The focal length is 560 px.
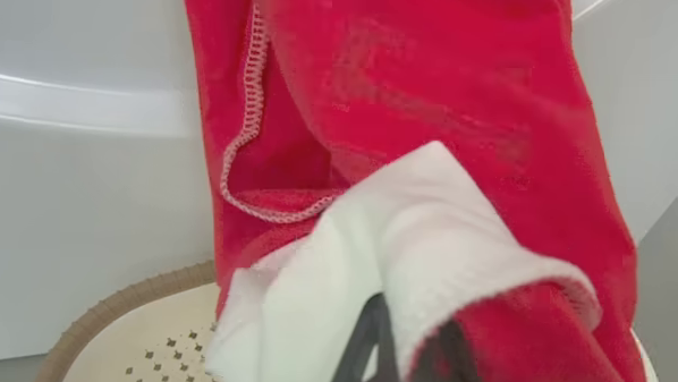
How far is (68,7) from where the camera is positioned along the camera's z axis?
8.01 inches

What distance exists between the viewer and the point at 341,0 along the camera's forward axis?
5.36 inches

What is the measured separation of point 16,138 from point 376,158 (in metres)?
0.159

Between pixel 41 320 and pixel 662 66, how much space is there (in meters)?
0.348

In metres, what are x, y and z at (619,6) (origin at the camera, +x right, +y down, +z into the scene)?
(0.113, -0.075, 0.212)

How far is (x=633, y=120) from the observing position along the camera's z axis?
0.886 ft

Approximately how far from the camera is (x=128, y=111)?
23.5 centimetres

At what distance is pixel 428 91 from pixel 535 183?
0.035 meters

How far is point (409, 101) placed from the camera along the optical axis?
0.134 m

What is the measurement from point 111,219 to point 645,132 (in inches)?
10.66

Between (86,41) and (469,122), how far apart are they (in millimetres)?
150

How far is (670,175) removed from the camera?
316 millimetres

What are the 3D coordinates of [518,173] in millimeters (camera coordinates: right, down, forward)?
(45, -4, 133)

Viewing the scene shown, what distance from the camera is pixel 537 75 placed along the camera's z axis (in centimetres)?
13.5

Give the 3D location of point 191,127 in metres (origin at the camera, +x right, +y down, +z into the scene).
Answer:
(-0.060, -0.026, 0.240)

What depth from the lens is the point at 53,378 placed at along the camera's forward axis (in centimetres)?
26.9

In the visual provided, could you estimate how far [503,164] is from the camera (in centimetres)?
13.3
